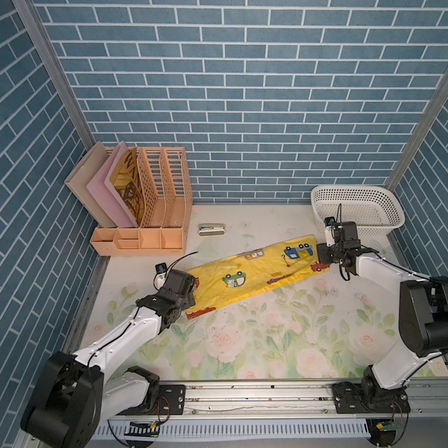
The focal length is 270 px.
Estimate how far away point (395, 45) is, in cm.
79.3
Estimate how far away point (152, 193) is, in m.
1.176
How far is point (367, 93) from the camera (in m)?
0.897
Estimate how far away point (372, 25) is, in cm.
75.1
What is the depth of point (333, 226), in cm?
79.5
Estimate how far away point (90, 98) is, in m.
0.902
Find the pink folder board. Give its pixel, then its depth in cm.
(98, 187), 90.5 cm
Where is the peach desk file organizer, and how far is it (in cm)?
(167, 177), 110.4 cm
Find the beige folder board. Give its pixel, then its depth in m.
(80, 179), 0.902 m
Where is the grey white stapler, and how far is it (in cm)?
(204, 229), 111.2 cm
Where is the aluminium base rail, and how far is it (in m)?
(410, 398), 0.765 m
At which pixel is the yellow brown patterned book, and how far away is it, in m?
(128, 179), 1.018 m
